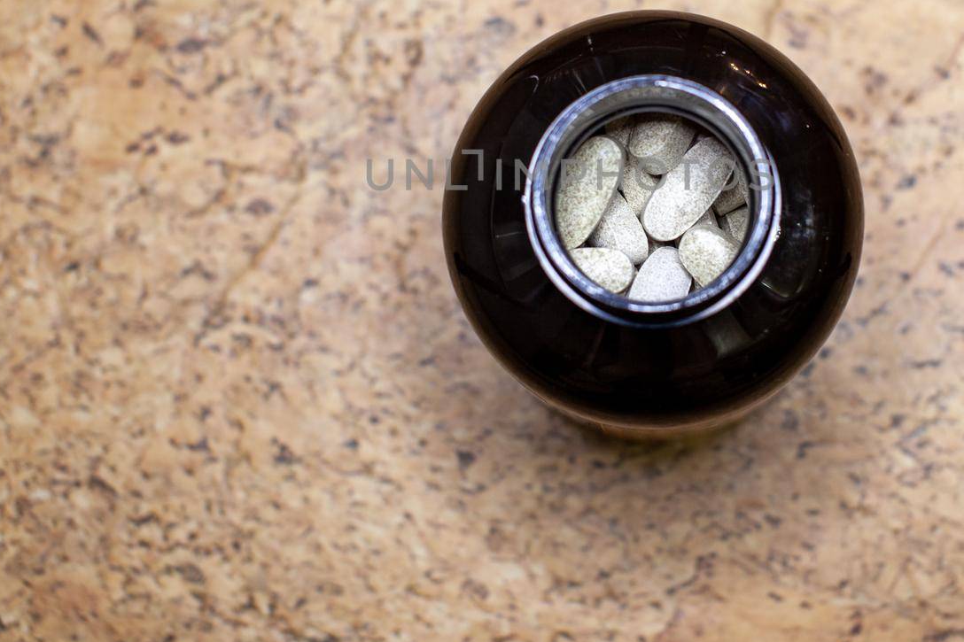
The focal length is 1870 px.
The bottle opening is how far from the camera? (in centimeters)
approximately 30.5 centimetres
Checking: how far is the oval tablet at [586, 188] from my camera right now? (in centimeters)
approximately 30.5 centimetres
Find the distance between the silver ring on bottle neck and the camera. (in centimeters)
approximately 30.1 centimetres
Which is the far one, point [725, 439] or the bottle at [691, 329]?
point [725, 439]
